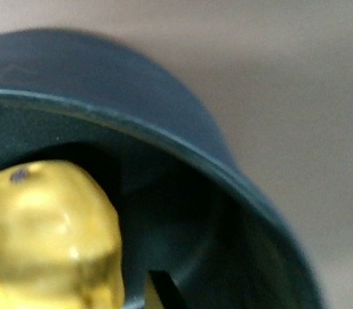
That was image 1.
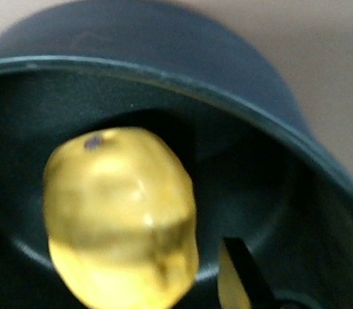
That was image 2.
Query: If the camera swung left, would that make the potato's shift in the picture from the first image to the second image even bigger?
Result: yes
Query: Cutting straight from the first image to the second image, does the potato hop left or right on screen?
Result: right
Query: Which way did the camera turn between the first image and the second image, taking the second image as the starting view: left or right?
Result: right
